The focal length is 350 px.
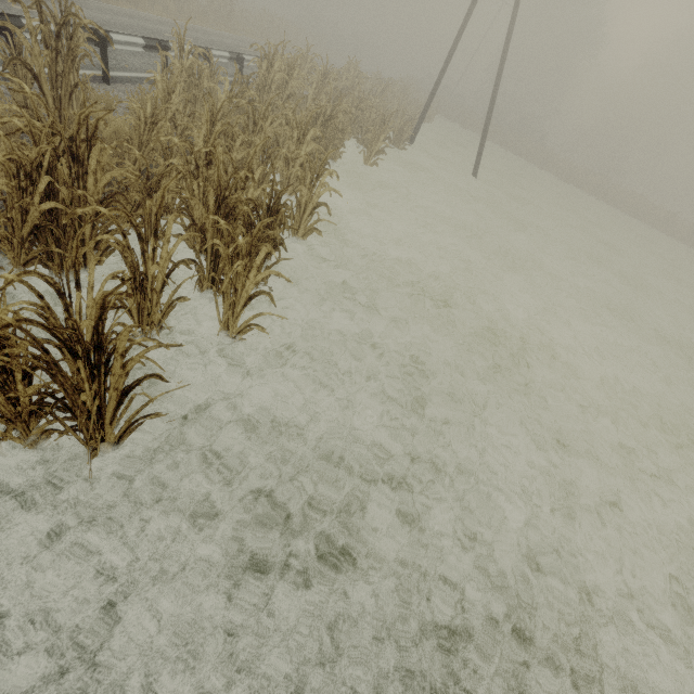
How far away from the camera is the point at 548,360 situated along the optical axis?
7383mm

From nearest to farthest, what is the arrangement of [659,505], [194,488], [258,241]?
[194,488] → [258,241] → [659,505]

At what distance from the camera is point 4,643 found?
2.10 metres

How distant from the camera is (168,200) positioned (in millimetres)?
5277

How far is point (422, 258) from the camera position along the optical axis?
8.81 m

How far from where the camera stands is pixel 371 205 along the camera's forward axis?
10242 mm

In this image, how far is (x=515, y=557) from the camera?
3.78m

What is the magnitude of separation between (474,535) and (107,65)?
11405 mm

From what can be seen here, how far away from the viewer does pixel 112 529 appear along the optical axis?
2.67 metres

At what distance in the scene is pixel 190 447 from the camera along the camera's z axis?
333cm

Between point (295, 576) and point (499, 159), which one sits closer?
point (295, 576)

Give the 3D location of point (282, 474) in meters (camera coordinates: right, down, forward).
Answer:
(-0.65, 1.28, 3.48)

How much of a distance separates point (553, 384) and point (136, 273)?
7086 millimetres

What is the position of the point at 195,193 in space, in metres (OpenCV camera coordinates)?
(-1.96, -1.99, 4.50)

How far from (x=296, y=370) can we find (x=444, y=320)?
12.0 ft

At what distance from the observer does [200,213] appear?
180 inches

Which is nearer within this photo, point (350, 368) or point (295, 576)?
point (295, 576)

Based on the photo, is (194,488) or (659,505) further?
(659,505)

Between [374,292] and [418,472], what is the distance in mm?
3658

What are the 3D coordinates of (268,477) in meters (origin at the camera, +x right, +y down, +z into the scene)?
(-0.77, 1.28, 3.40)

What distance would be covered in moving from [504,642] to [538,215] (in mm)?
20864

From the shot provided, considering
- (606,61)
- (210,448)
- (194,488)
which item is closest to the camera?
(194,488)
